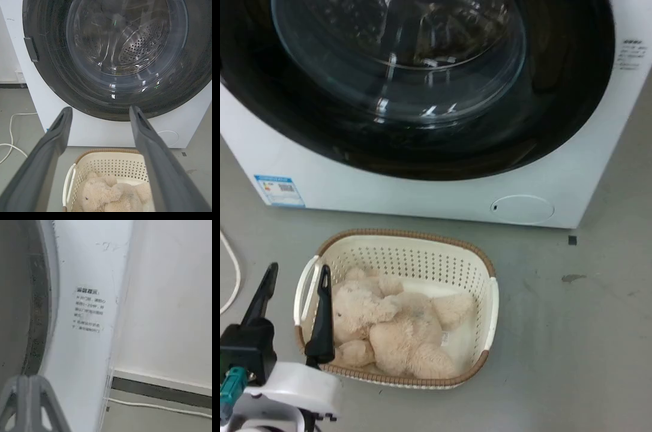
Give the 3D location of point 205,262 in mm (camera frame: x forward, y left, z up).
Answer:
(855, -213, 139)

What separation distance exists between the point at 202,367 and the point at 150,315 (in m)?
0.196

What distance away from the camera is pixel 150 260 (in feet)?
2.845

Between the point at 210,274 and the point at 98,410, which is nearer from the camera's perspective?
the point at 98,410

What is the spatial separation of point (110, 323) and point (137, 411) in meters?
0.661

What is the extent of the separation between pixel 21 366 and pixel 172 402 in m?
0.737

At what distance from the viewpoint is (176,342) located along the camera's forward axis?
0.941 metres

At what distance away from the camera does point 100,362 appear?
379mm

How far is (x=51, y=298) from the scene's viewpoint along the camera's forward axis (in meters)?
0.315

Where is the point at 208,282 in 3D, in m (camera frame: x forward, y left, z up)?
(0.871, -0.226, 0.095)

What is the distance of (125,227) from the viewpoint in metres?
0.320

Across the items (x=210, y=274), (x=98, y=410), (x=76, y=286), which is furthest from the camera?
(x=210, y=274)

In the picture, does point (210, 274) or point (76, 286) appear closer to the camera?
point (76, 286)

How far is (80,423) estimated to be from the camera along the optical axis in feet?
1.372

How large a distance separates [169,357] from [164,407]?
144mm

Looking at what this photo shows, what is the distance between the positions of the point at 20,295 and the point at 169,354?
69.0 centimetres

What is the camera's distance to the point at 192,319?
0.912m

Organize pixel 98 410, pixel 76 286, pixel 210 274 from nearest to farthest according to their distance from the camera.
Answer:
pixel 76 286, pixel 98 410, pixel 210 274

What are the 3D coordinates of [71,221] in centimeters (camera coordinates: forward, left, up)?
(32.4, 3.2, 9.5)

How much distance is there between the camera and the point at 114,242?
327 mm

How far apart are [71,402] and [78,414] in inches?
0.77

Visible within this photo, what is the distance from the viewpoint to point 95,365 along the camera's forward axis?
381 millimetres
